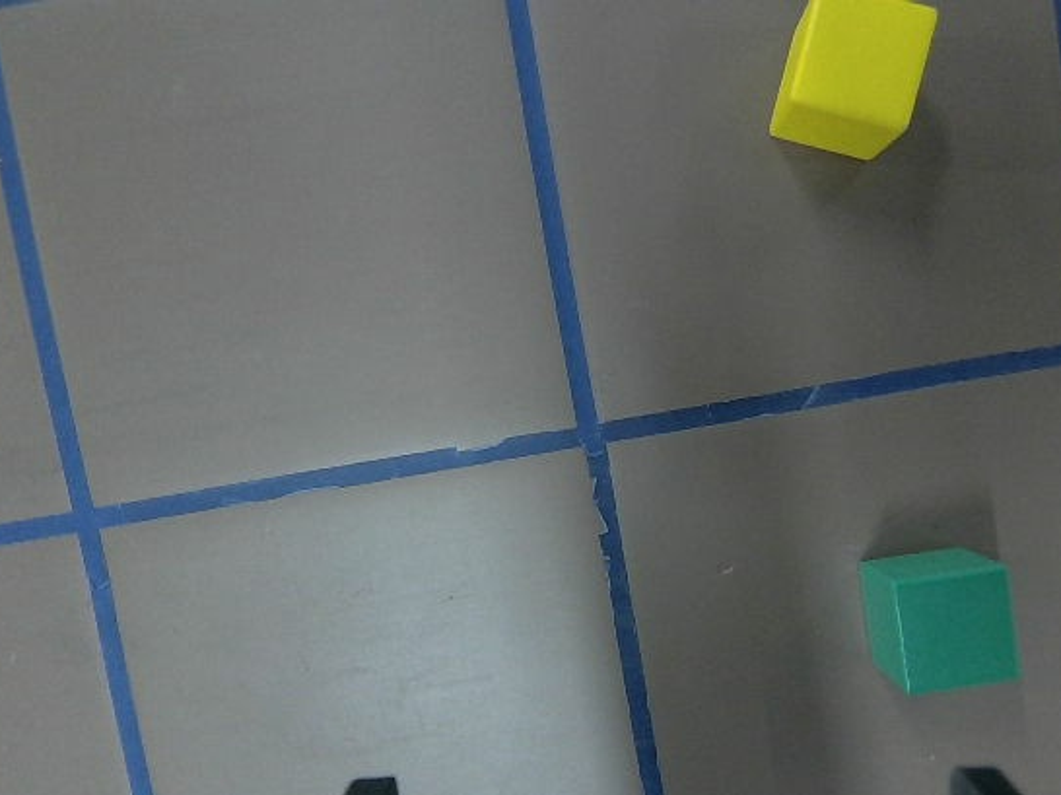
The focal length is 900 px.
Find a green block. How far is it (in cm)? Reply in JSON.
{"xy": [939, 622], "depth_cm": 36.9}
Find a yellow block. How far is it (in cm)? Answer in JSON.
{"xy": [857, 53], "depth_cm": 35.5}
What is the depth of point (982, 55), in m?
0.403
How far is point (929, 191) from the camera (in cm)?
40.7
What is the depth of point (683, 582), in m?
0.419
